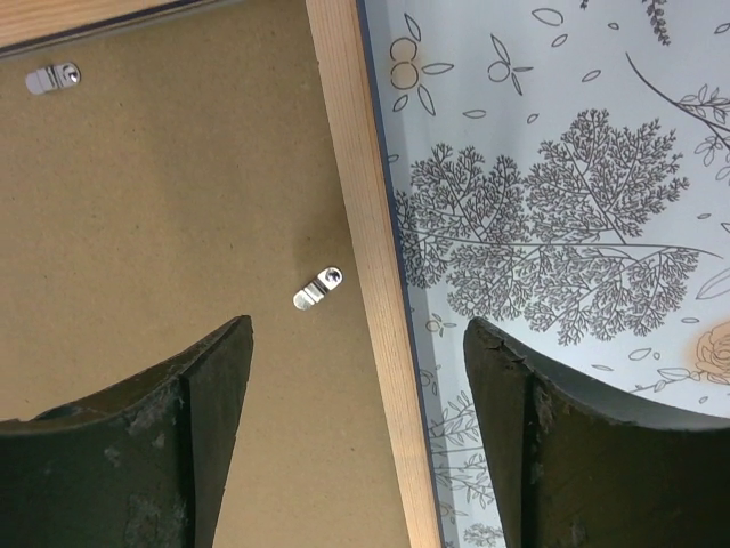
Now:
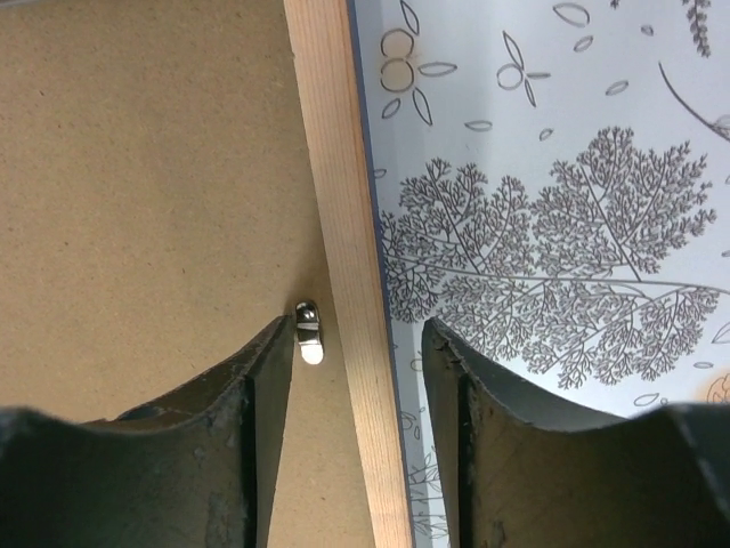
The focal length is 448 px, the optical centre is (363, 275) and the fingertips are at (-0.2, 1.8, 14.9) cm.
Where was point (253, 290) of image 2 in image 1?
[289, 261]
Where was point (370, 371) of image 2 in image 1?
[388, 326]
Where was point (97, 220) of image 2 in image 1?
[162, 206]
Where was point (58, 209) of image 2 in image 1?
[131, 198]
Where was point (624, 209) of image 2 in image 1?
[606, 180]
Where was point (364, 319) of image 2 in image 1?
[382, 280]
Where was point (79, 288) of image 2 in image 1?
[146, 264]
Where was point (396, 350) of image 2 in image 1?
[413, 313]
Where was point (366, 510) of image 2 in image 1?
[390, 456]
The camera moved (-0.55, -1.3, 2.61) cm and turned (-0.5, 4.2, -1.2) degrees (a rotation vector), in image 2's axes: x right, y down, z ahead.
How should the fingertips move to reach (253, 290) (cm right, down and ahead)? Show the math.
In image 1: (289, 261)
Lens distortion: small
With the camera's turn undone = (289, 261) rotated by (0.5, -4.2, 1.2) degrees = (255, 255)
Disparity in y = 255 - 290 = -35 px
Pixels from centre = 255 - 275 = -20 px
Depth = (focal length × move down - pixels from centre × move ahead) / disparity = (448 × (-1.3) - (-20) × 2.61) / (-35) = (-582.4 - (-52.2)) / (-35) = -530.2 / (-35) = 15.1 cm
Right of the camera = (x - centre x) × depth / focal length = (253 - 363) × 15.1 / 448 = -3.7 cm
Down from the camera = (y - centre y) × depth / focal length = (290 - 275) × 15.1 / 448 = 0.5 cm
From the fingertips = (right, down, depth) - fingertips = (-3.7, 0.5, 15.1) - (-0.2, 1.8, 14.9) = (-3.5, -1.3, 0.2) cm
Between the fingers? maybe
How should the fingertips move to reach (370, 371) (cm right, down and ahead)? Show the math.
In image 1: (388, 326)
Lens distortion: small
With the camera's turn undone = (388, 326) rotated by (0.5, -4.2, 1.2) degrees = (354, 322)
Disparity in y = 322 - 371 = -49 px
Pixels from centre = 322 - 275 = 47 px
Depth = (focal length × move down - pixels from centre × move ahead) / disparity = (448 × (-1.3) - 47 × 2.61) / (-49) = (-582.4 - 122.67) / (-49) = -705.07 / (-49) = 14.4 cm
Right of the camera = (x - centre x) × depth / focal length = (370 - 363) × 14.4 / 448 = 0.2 cm
Down from the camera = (y - centre y) × depth / focal length = (371 - 275) × 14.4 / 448 = 3.1 cm
From the fingertips = (right, down, depth) - fingertips = (0.2, 3.1, 14.4) - (-0.2, 1.8, 14.9) = (0.4, 1.3, -0.5) cm
Between the fingers? yes
